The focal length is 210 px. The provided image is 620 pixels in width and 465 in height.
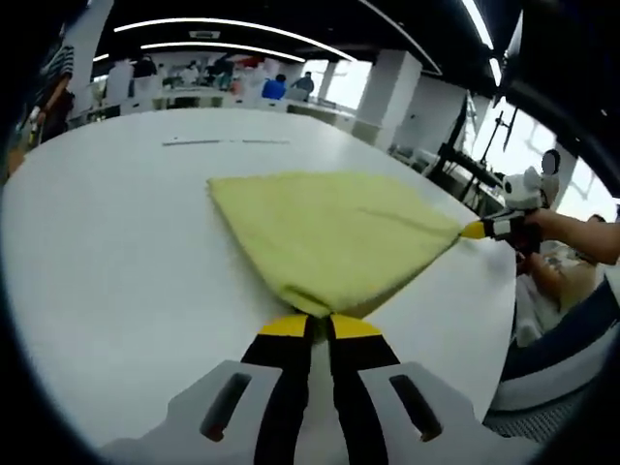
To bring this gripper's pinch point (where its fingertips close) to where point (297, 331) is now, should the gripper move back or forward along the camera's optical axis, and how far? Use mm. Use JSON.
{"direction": "back", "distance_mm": 37}

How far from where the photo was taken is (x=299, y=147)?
454 mm

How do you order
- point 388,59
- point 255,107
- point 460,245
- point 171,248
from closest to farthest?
1. point 171,248
2. point 460,245
3. point 255,107
4. point 388,59

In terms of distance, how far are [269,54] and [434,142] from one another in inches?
217.62

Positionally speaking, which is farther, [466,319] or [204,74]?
[204,74]

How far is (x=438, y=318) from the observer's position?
0.505 ft

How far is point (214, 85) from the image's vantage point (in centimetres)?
394.9

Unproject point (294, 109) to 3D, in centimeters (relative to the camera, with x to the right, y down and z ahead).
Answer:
(-41.5, -206.2, 316.1)

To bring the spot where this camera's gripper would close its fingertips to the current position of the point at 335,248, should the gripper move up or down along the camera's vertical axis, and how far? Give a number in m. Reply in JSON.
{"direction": "up", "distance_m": 0.032}

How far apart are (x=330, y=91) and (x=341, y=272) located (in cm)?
617.6

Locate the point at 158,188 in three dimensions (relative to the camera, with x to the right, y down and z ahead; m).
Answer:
(-0.195, -0.048, 0.191)

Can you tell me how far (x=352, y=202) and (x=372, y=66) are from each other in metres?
5.507

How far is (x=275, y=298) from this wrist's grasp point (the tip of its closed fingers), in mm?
30

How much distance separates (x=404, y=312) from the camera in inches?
6.01

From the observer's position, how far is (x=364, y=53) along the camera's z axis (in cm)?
369.9

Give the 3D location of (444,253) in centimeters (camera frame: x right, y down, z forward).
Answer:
(17.8, 3.6, 25.2)

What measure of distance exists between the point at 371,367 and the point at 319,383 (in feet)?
0.173

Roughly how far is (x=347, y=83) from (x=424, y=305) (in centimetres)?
594.1

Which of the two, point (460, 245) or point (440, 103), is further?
point (440, 103)

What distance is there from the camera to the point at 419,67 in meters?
3.126

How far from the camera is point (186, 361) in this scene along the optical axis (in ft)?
0.259

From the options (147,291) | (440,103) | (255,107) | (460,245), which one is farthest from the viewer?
(440,103)

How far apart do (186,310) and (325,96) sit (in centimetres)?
634.5

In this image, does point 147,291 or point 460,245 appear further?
point 460,245

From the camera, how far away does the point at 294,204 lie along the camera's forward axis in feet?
0.748

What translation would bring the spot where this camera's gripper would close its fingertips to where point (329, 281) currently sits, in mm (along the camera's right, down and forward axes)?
(11, -12, 21)

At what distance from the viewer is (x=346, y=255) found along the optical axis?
0.588ft
